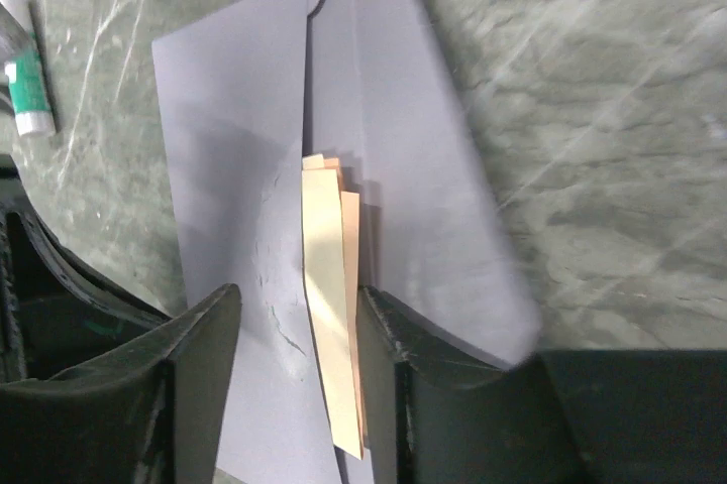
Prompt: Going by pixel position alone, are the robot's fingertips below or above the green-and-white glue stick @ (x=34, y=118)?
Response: below

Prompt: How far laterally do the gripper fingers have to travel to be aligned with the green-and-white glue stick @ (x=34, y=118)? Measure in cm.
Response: 16.2 centimetres to the left

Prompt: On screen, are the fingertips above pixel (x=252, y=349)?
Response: yes

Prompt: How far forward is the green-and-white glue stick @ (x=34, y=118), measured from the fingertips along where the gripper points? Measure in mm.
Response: 140 millimetres

